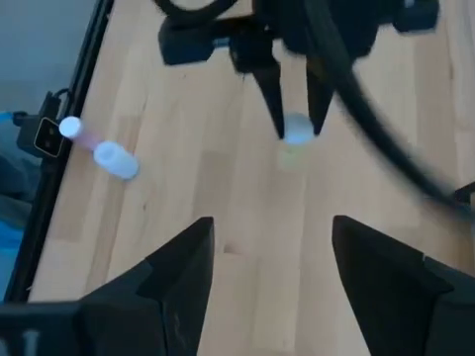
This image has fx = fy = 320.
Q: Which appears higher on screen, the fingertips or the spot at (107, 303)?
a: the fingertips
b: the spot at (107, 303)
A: a
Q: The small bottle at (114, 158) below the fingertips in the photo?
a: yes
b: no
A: b
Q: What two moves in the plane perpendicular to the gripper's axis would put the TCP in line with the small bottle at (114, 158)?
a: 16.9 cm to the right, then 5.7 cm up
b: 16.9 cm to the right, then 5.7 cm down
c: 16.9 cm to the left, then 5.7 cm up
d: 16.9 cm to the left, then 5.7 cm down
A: d
